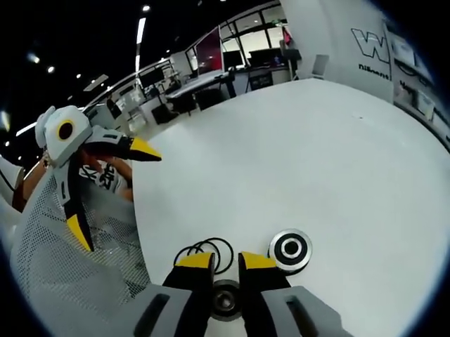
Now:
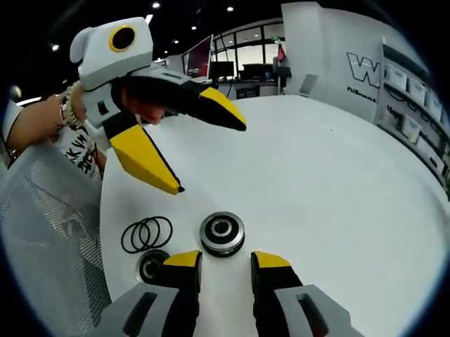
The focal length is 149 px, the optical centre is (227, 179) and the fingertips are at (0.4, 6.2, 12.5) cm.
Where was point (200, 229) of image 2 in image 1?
[268, 247]
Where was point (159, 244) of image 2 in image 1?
[220, 270]
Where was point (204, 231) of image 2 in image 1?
[274, 251]
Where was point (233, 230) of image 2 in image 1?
[302, 251]
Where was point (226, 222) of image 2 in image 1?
[295, 242]
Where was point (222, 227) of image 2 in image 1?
[292, 248]
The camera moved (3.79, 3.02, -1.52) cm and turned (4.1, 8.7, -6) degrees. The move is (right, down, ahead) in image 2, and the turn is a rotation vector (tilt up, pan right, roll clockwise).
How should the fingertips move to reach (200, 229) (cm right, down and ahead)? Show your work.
Match in image 1: (268, 247)
Lens distortion: too large to triangulate
Estimated depth ≈ 13.5 cm
Right of the camera ≈ -2.5 cm
Down from the camera ≈ 4.8 cm
Offset = (right, down, depth) - fingertips = (-2.5, 4.8, 13.5) - (0.4, 6.2, 12.5) = (-2.9, -1.4, 1.0) cm
Would the fingertips close on that exact spot? maybe
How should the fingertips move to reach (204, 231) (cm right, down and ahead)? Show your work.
Match in image 1: (274, 251)
Lens distortion: too large to triangulate
Estimated depth ≈ 13.2 cm
Right of the camera ≈ -2.1 cm
Down from the camera ≈ 4.9 cm
Offset = (right, down, depth) - fingertips = (-2.1, 4.9, 13.2) - (0.4, 6.2, 12.5) = (-2.5, -1.3, 0.7) cm
Would the fingertips close on that exact spot? maybe
